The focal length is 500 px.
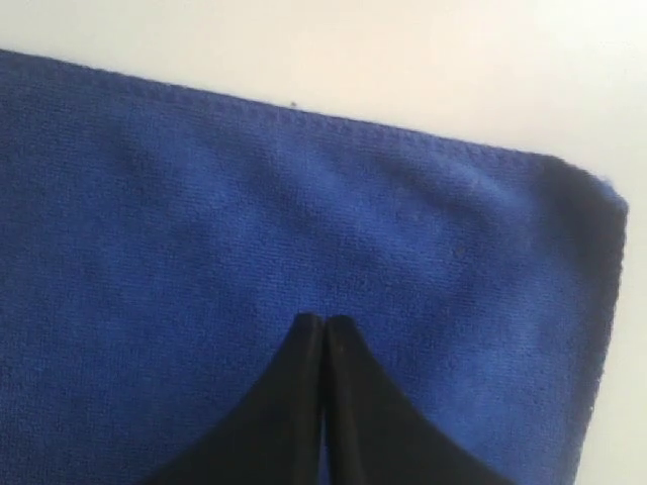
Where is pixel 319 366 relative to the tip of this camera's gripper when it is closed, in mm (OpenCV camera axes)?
(0, -5, -26)

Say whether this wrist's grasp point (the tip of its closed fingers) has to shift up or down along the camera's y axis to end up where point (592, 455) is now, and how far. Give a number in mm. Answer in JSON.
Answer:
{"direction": "down", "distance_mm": 44}

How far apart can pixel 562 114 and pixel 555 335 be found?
70mm

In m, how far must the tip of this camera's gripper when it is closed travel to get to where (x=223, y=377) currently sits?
0.044

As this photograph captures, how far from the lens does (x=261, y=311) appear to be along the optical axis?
15.0cm

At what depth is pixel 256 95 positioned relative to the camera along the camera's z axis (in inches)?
5.90

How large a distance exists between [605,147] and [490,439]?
99 mm

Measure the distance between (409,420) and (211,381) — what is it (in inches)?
3.52

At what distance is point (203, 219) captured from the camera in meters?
0.148

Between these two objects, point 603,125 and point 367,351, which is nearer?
point 367,351

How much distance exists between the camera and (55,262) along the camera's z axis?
5.66 inches

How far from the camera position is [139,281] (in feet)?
0.481

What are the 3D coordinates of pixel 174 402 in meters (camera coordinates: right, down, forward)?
(-0.044, 0.053, 0.148)

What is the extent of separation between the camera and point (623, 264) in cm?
16.2

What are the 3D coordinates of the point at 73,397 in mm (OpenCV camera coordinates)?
(-72, 51, 145)

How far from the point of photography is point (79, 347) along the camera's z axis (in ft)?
0.476

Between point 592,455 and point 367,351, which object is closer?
point 367,351

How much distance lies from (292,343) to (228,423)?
0.028 meters

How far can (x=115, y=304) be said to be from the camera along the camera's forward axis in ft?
0.479

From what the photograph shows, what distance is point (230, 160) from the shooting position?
0.487ft

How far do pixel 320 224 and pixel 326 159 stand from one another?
0.066ft

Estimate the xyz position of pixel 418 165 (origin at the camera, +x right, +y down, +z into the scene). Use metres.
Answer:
(0.030, -0.018, 0.153)

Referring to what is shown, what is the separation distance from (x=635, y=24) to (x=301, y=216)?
0.406 ft

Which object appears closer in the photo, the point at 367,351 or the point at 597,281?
the point at 367,351

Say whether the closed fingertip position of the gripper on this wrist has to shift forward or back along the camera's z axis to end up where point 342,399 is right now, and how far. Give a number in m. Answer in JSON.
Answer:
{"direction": "back", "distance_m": 0.039}
